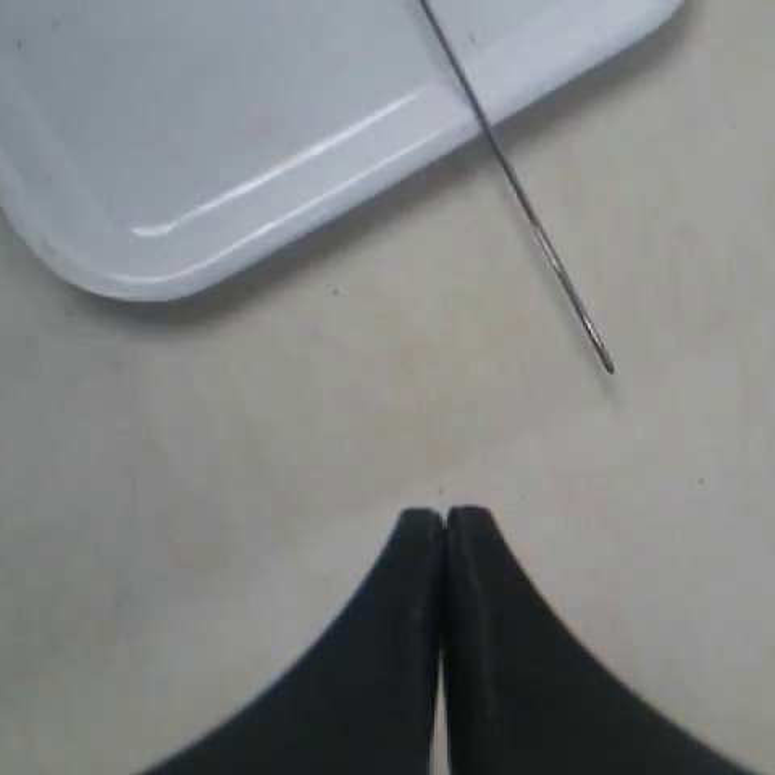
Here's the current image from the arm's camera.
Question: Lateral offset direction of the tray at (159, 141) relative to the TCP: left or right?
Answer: Left.

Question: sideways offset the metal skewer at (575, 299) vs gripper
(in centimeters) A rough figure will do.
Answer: Right 4 centimeters.

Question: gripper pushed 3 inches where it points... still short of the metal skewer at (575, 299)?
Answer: Yes.

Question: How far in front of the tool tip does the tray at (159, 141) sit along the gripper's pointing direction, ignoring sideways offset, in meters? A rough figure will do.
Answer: 0.11 meters.

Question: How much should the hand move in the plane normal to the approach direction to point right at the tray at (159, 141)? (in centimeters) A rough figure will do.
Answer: Left 7 centimeters / up 5 centimeters.

